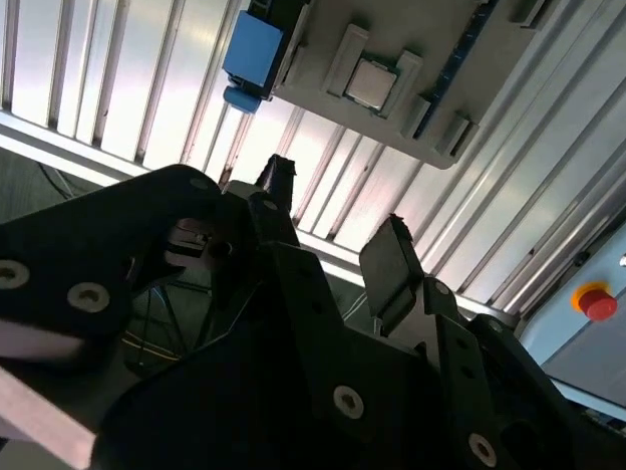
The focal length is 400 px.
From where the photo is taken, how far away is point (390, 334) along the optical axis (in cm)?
11.9

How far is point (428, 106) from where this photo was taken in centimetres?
31.8

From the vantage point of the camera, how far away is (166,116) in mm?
352

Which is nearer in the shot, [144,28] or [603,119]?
[144,28]

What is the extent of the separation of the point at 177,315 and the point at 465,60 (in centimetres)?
145.4

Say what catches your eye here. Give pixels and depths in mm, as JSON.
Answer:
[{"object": "red button", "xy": [595, 299], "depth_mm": 373}]

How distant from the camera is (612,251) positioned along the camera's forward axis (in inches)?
14.56

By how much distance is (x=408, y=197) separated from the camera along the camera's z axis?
387 millimetres

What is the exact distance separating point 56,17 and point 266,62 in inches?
9.75

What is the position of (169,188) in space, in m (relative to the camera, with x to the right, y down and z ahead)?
(-0.035, -0.011, 0.096)

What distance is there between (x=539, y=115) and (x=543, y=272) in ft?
0.569

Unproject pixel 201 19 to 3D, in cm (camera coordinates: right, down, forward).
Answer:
(-8.9, -17.2, 31.3)

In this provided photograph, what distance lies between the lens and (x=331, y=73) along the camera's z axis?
1.032ft

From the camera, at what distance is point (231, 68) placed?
0.182 metres

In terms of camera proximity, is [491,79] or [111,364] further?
[491,79]

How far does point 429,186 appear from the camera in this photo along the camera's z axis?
381 mm

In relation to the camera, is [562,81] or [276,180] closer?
[276,180]

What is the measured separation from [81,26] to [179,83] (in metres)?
0.086
